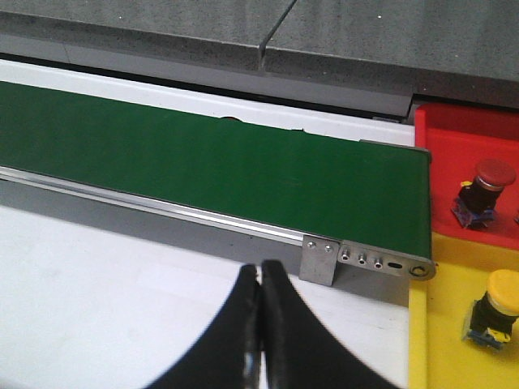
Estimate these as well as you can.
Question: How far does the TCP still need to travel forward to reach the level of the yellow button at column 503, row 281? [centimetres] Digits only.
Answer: 17.0

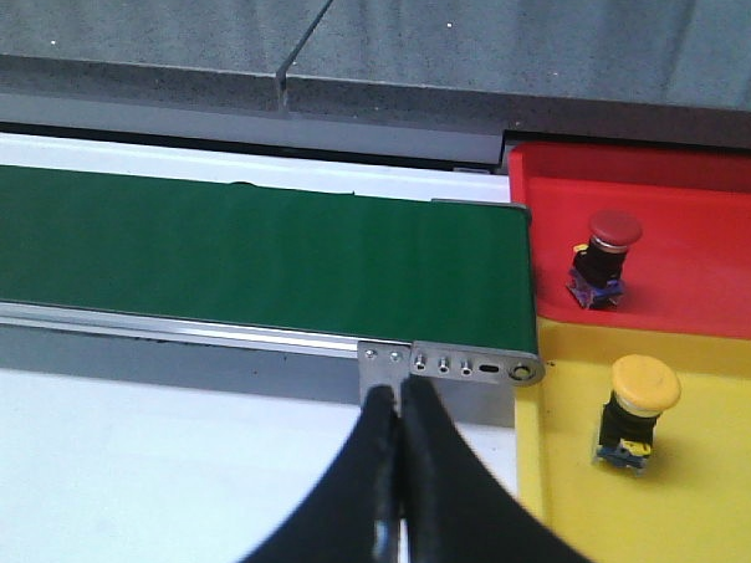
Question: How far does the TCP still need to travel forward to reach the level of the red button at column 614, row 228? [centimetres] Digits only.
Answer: 33.0

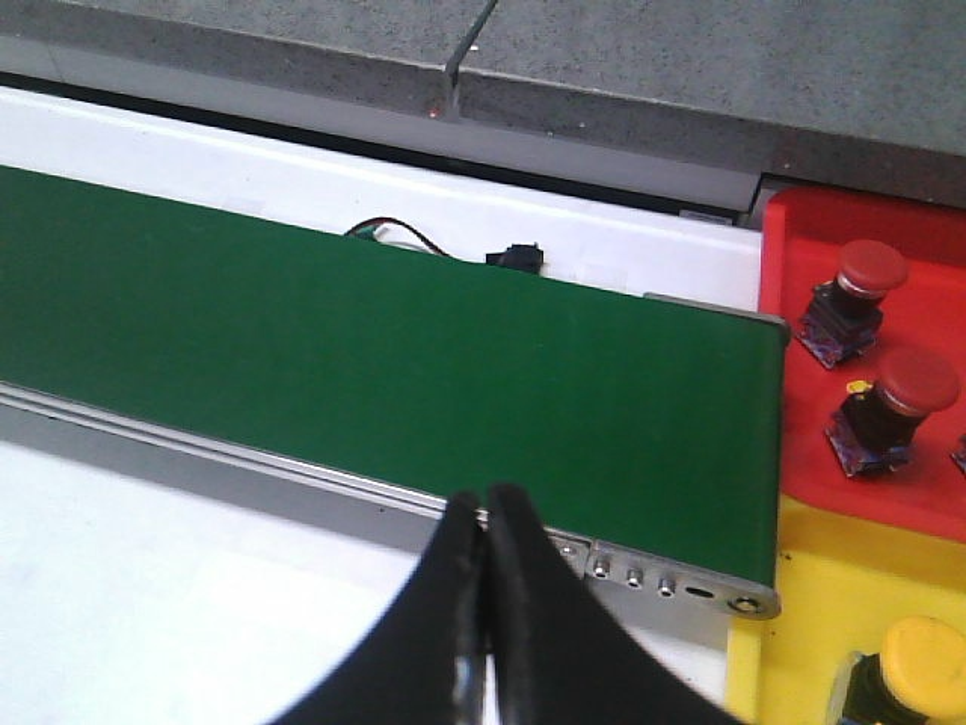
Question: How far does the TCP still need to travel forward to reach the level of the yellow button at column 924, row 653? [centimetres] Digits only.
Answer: 12.8

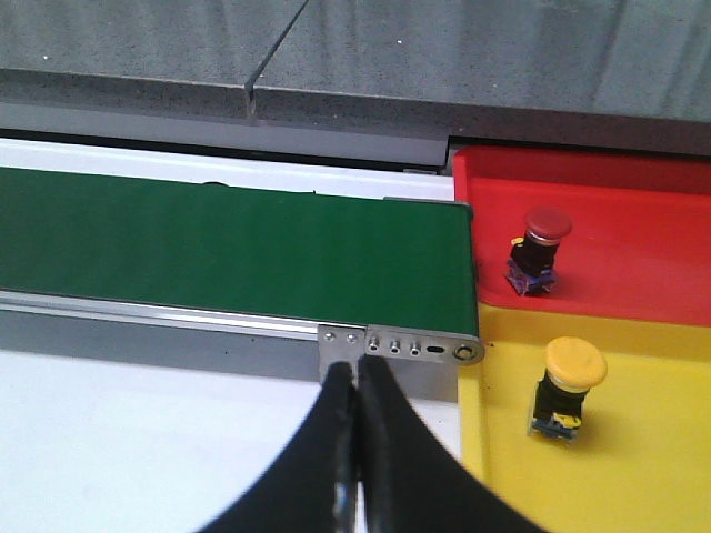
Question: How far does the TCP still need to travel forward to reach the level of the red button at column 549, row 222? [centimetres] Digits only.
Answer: 32.9

